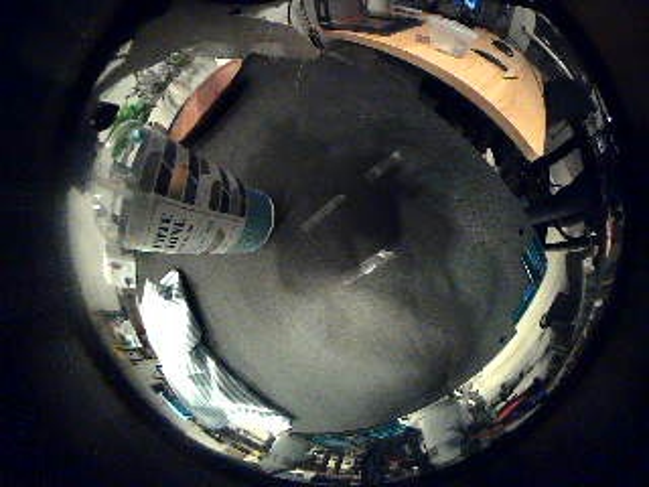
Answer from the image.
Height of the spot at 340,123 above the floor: 0 mm
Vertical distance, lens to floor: 136 mm
